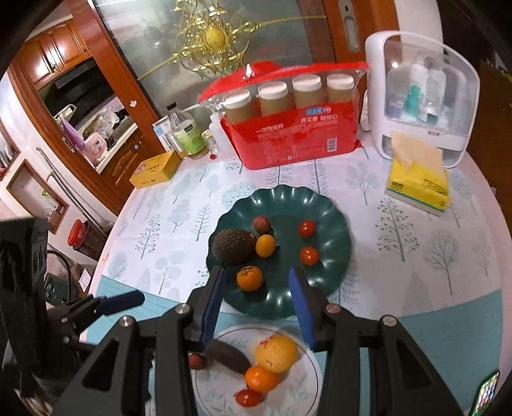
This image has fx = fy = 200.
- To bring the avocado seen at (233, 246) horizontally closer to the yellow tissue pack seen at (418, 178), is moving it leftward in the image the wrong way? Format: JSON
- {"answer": "yes"}
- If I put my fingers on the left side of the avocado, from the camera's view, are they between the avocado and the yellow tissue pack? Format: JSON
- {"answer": "no"}
